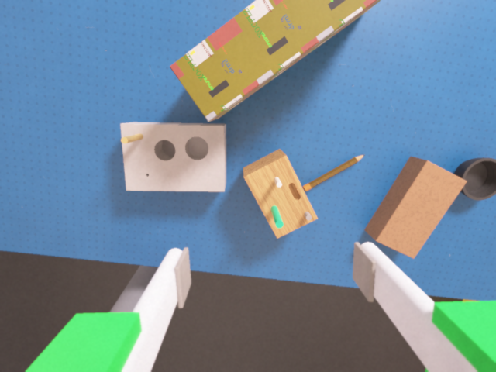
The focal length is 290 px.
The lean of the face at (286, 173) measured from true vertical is 90 deg.
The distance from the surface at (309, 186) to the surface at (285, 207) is 0.076 meters.
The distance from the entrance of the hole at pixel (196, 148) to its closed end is 0.023 meters.
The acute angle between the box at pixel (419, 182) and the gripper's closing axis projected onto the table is 62 deg.
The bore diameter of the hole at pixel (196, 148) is 0.032 meters.
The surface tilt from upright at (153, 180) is 90 deg.
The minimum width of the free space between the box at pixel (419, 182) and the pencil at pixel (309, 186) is 0.068 meters.
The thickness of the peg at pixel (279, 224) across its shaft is 0.010 meters.
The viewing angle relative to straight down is 15 deg.
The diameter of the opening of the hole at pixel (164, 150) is 0.029 meters.
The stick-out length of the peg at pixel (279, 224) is 0.057 meters.
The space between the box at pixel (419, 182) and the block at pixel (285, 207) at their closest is 0.109 meters.
